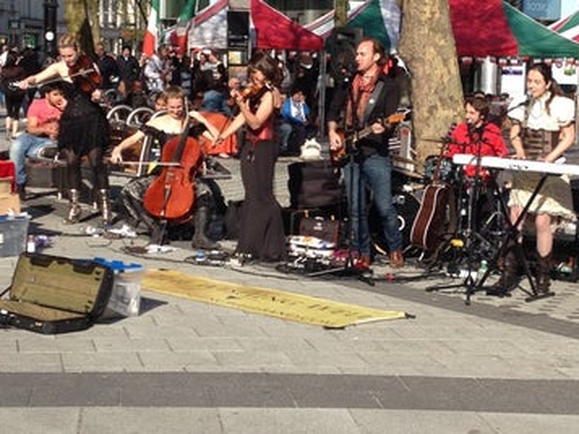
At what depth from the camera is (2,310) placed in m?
8.59

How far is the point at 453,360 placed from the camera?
26.6 ft

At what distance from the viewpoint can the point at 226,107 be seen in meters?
24.9

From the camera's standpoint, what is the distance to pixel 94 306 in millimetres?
8643

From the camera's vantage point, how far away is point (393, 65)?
38.6ft

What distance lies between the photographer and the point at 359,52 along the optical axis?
11.4 metres

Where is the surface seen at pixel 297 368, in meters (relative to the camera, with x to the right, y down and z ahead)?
(0.04, 0.73, 7.74)

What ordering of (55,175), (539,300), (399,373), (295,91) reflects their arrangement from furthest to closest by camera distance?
(295,91)
(55,175)
(539,300)
(399,373)

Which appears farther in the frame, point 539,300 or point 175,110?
point 175,110

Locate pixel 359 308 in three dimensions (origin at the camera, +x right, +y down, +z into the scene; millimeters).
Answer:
(418, 549, 9682)

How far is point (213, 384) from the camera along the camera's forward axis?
729 centimetres

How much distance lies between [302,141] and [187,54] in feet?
43.5

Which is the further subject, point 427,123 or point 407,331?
point 427,123

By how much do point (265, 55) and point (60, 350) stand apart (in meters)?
4.44

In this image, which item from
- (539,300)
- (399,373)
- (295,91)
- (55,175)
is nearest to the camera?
(399,373)

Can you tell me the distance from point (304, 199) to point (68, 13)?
50.5ft

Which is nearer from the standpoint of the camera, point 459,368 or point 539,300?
point 459,368

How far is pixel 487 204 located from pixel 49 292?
407 cm

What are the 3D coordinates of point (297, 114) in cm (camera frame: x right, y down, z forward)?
(11, -142, 2231)

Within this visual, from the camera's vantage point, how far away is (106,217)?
45.3 feet

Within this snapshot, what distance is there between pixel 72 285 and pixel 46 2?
20683 mm

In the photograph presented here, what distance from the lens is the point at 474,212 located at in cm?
1136

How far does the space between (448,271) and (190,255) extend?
197 centimetres
